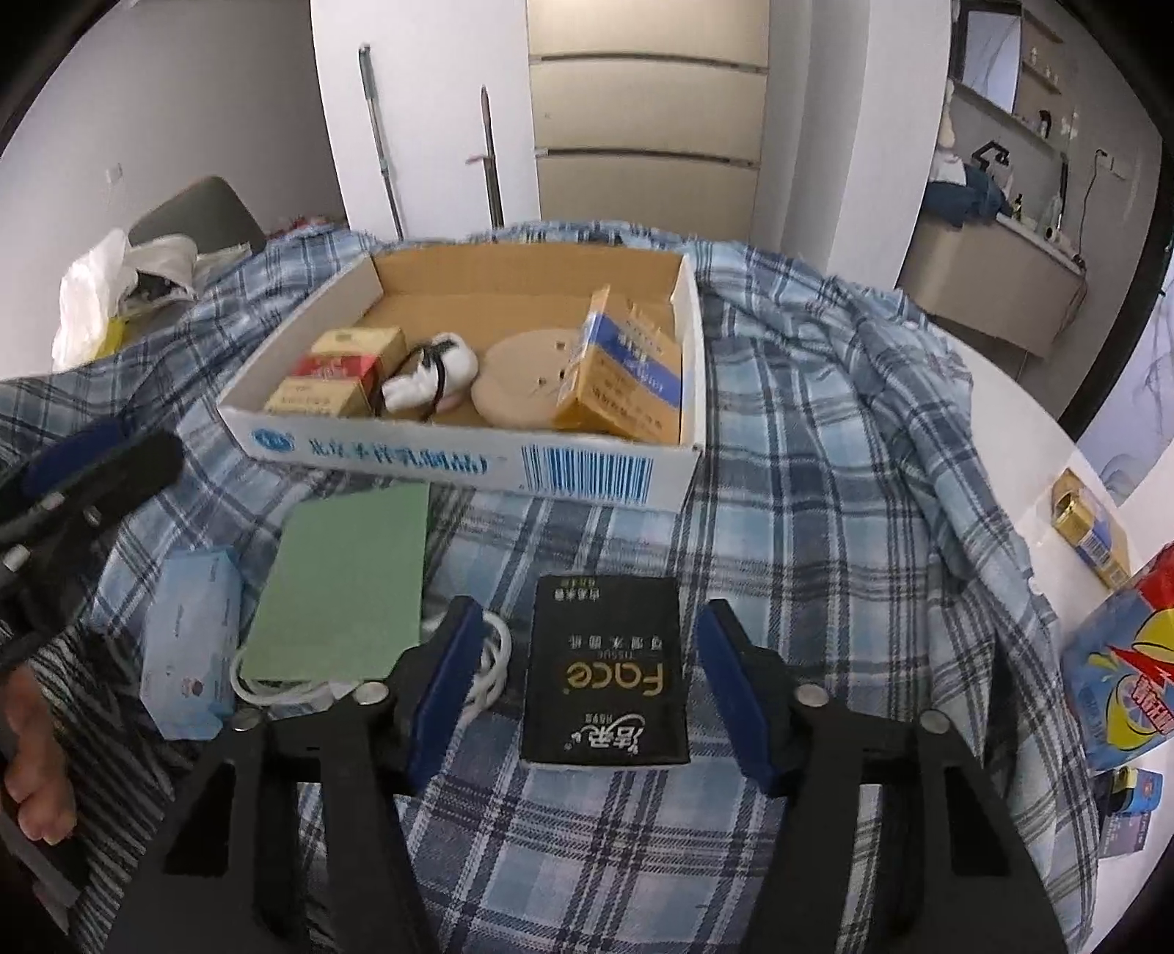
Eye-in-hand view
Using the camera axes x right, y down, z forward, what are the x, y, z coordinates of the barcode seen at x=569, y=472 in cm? -0.6, -0.7, 17.3
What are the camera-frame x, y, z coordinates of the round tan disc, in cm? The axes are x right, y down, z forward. -3.3, -4.8, 21.0
